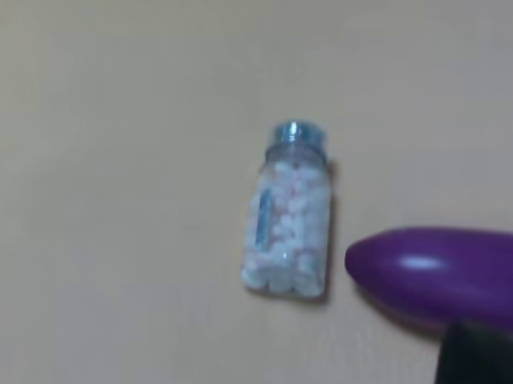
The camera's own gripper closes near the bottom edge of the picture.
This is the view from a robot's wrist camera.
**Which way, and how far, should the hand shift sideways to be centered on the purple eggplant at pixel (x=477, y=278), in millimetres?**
About 128 mm to the right.

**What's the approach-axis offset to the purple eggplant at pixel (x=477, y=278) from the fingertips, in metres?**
Approx. 0.206 m.

